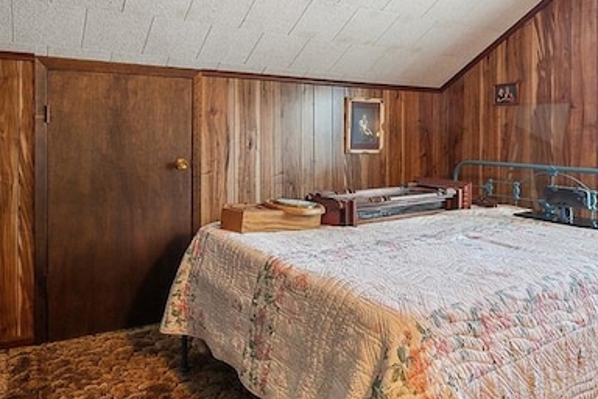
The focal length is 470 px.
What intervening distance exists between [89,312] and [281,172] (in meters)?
1.38

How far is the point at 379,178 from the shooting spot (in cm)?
346

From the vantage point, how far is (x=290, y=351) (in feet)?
4.94

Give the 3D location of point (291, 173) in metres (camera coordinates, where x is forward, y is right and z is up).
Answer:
(3.10, -0.05, 0.18)

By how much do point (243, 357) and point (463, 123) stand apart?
2.61m

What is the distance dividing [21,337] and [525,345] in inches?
94.3

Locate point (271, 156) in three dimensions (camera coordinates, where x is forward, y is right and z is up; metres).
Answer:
(3.01, -0.18, 0.28)

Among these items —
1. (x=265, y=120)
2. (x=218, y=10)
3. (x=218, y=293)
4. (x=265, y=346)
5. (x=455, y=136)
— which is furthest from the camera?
(x=455, y=136)

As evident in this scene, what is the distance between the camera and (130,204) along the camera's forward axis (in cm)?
267

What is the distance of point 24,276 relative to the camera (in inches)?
97.3

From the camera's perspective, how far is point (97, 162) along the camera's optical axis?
256 centimetres

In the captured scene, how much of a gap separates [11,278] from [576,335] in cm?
252

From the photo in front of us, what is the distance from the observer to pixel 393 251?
70.2 inches

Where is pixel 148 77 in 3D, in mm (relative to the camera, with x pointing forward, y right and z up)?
(2599, -864, 703)

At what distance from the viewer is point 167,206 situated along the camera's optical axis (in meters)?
2.77

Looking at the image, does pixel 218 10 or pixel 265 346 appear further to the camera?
pixel 218 10

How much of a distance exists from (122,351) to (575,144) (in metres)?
2.84

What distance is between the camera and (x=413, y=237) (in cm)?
201

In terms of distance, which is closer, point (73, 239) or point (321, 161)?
point (73, 239)

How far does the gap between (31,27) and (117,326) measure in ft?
5.49

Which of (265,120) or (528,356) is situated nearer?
(528,356)

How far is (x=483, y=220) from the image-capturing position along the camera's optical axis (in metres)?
2.43

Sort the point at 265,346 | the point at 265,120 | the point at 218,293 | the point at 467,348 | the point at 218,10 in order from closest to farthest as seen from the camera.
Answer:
the point at 467,348 < the point at 265,346 < the point at 218,293 < the point at 218,10 < the point at 265,120
